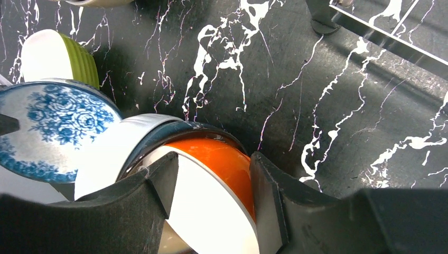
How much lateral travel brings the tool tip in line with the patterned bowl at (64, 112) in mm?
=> Left by 135 mm
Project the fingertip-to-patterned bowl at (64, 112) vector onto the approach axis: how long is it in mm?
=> 62 mm
